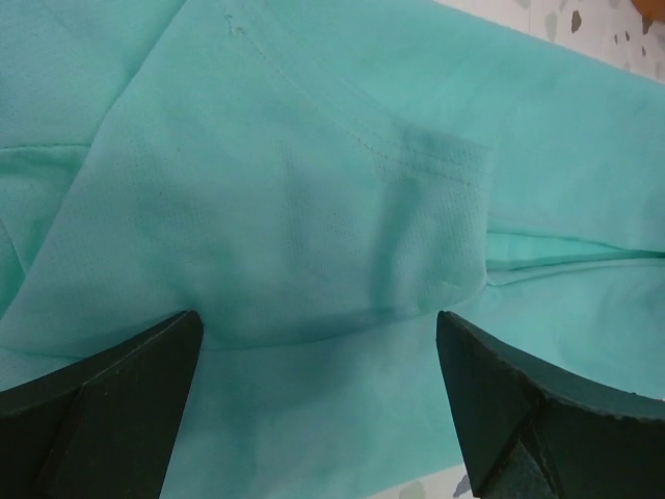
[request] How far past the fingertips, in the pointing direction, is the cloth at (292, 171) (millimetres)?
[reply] Approximately 43 mm
